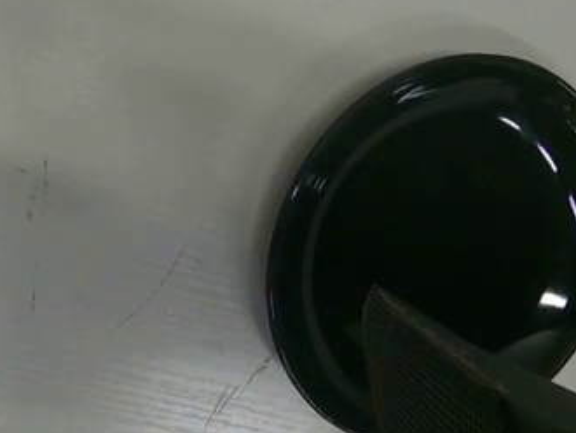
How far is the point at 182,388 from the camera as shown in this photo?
0.812 feet

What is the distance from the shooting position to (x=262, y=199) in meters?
0.241

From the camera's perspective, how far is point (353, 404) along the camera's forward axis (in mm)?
259

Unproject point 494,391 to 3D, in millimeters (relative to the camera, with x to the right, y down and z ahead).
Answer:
(26, 23, 93)

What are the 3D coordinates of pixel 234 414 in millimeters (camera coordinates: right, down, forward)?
(-21, 75, 259)

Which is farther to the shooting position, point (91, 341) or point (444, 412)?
point (91, 341)

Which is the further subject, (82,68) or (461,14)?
(461,14)

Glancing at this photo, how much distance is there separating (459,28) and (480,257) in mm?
85

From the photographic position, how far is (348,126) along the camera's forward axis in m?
0.230

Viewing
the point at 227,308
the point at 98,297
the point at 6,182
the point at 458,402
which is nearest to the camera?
the point at 458,402

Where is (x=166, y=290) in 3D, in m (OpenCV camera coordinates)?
(-0.042, 0.026, 0.235)

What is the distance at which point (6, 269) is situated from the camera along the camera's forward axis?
21.1 cm

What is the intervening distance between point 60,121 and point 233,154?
5.9 cm

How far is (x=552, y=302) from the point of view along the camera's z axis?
290mm

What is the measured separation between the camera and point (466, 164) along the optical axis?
25.9 centimetres

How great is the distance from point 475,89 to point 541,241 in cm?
7.3

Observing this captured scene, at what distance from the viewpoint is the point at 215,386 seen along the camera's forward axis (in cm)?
25.3

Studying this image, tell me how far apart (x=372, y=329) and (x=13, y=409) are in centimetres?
14.5

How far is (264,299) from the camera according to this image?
25.1cm

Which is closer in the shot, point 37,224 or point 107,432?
point 37,224

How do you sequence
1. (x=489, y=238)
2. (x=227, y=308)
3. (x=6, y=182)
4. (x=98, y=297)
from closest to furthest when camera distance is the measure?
(x=6, y=182) → (x=98, y=297) → (x=227, y=308) → (x=489, y=238)

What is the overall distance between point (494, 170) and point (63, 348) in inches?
6.60

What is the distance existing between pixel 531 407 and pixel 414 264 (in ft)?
0.578
